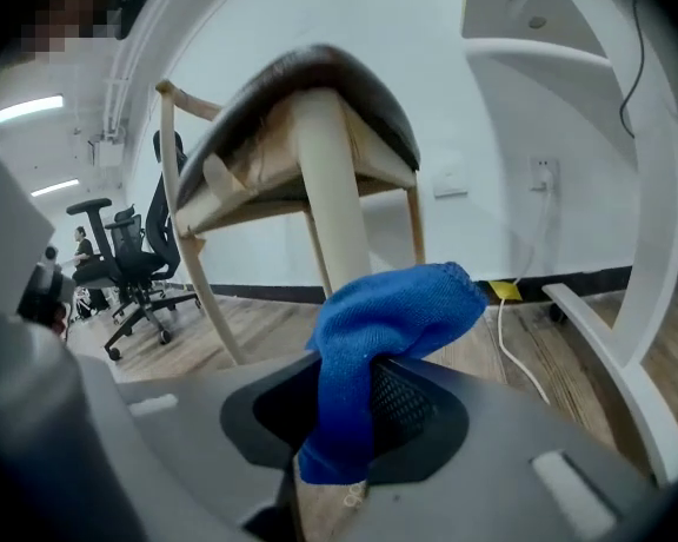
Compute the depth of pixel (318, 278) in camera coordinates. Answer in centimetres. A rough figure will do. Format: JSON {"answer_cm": 69}
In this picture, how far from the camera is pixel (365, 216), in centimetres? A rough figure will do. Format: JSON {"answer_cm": 51}
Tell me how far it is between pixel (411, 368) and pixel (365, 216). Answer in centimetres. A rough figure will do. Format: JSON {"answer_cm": 49}
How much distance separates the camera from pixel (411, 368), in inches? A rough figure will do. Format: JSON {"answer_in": 3}
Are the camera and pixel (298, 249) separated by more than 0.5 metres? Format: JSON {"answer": true}
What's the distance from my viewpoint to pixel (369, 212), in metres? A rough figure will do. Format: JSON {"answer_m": 0.51}
